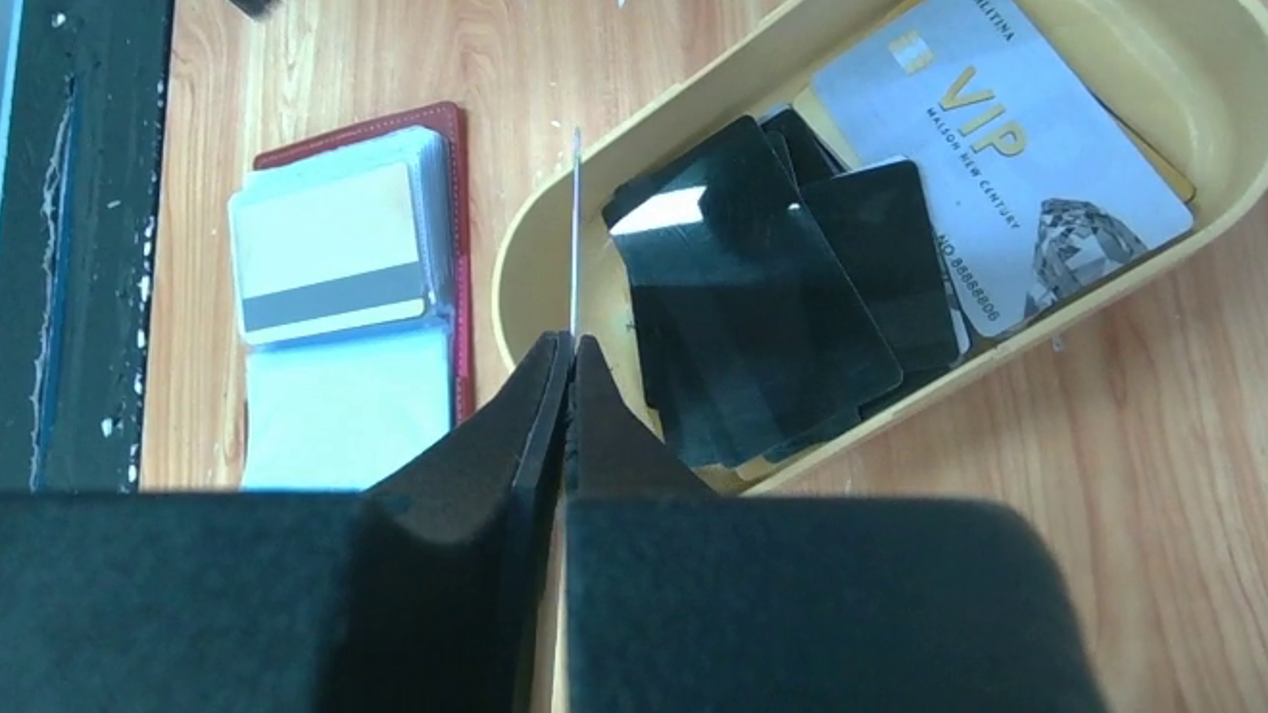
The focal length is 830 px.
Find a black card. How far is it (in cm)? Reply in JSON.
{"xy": [769, 358], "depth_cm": 22.3}
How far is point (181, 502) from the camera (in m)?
0.034
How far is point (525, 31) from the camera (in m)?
0.302
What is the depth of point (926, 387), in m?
0.189
